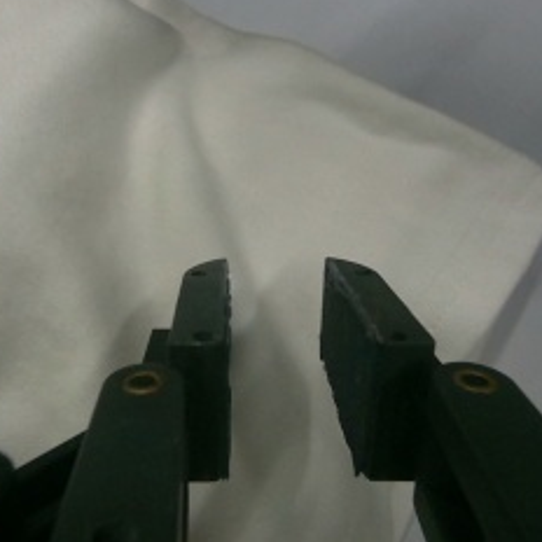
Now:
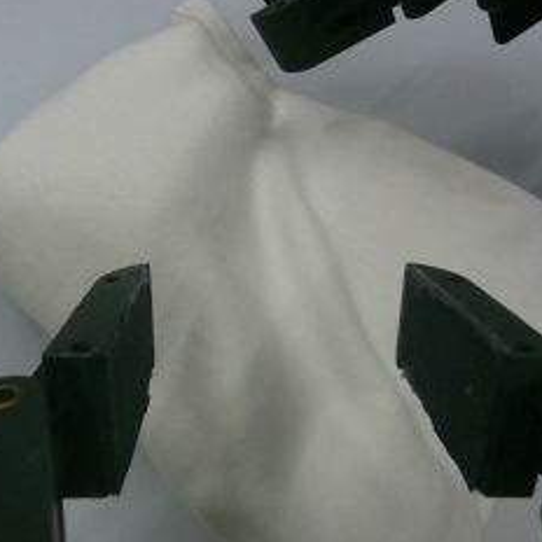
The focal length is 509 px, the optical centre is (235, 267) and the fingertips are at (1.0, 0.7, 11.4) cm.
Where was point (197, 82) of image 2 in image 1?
[47, 18]
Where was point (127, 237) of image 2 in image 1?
out of view
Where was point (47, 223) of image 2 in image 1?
out of view
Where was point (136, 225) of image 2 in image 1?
out of view
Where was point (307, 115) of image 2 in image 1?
[208, 42]
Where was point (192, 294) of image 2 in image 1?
[34, 276]
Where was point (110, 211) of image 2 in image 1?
out of view
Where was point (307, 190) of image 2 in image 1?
[200, 137]
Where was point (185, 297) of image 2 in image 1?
[26, 281]
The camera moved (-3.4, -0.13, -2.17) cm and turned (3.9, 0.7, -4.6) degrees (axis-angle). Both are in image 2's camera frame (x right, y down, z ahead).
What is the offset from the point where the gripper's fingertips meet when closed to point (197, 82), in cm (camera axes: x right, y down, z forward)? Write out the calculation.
In image 1: (47, 18)
Lens distortion: small
Corrected for the turn = (47, 18) rotated by (-3.9, -0.7, 4.6) degrees = (65, 45)
Disparity in x = 65 − 197 = -132 px
Pixels from centre = 65 − 235 = -170 px
Depth = (focal length × move right − pixels from centre × move ahead) / disparity = (509 × (-3.4) − (-170) × (-2.17)) / (-132) = (-1730.6 − 368.9) / (-132) = -2099.5 / (-132) = 15.9 cm
Right of the camera = (x − centre x) × depth / focal length = (197 − 235) × 15.9 / 509 = -1.2 cm
Down from the camera = (y − centre y) × depth / focal length = (82 − 267) × 15.9 / 509 = -5.8 cm
From the fingertips = (right, down, depth) − fingertips = (-1.2, -5.8, 15.9) − (1.0, 0.7, 11.4) = (-2.2, -6.5, 4.5) cm
Between the fingers? no
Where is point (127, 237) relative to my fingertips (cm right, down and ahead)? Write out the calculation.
In image 1: out of view, so can't triangulate
Estimated depth ≈ 13.0 cm
Right of the camera = (x − centre x) × depth / focal length = (127 − 235) × 13.0 / 509 = -2.8 cm
Down from the camera = (y − centre y) × depth / focal length = (237 − 267) × 13.0 / 509 = -0.8 cm
From the fingertips = (right, down, depth) − fingertips = (-2.8, -0.8, 13.0) − (1.0, 0.7, 11.4) = (-3.8, -1.5, 1.6) cm
Between the fingers? no
